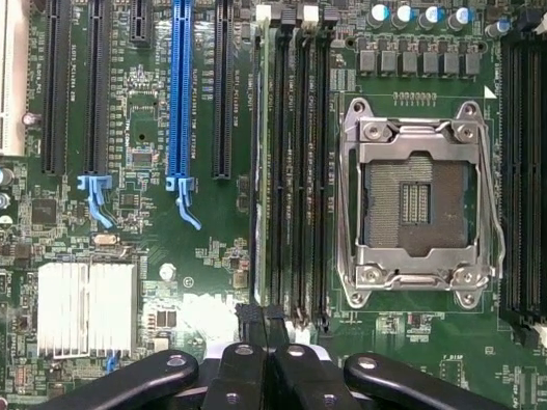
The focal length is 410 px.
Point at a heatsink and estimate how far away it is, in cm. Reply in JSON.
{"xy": [88, 302], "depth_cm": 19.1}
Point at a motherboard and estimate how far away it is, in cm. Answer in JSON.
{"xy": [219, 112], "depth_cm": 20.0}
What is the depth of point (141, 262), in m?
0.201
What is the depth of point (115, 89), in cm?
20.4
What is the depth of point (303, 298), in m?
0.200
